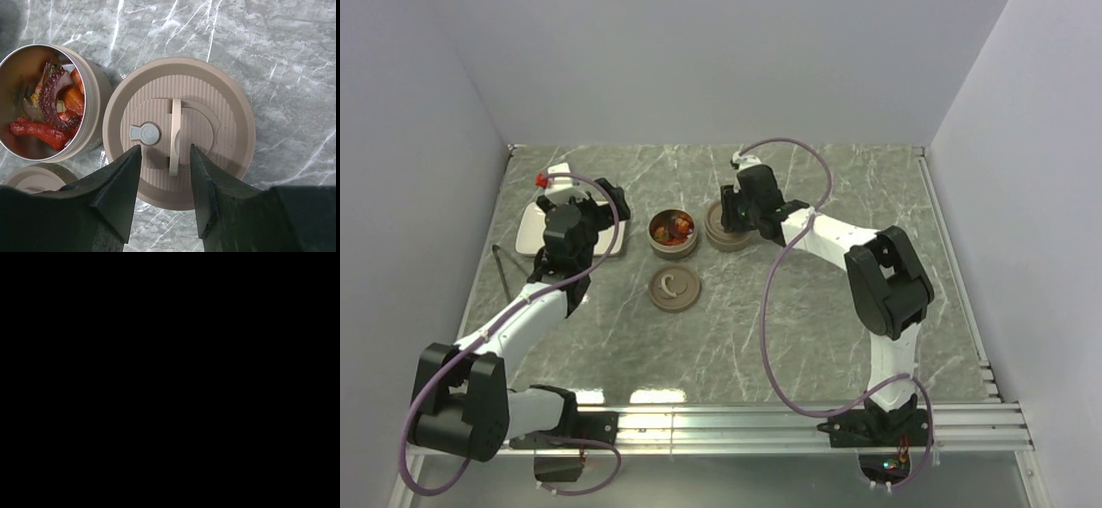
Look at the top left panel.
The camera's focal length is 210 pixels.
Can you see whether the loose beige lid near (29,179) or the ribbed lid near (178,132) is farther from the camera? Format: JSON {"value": "loose beige lid"}
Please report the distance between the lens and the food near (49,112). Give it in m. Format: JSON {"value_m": 0.199}
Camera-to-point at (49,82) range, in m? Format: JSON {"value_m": 0.200}
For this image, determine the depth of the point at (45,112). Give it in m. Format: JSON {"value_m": 0.198}
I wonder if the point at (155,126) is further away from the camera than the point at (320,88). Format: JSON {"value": false}
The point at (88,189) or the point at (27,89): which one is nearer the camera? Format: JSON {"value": "point at (88,189)"}
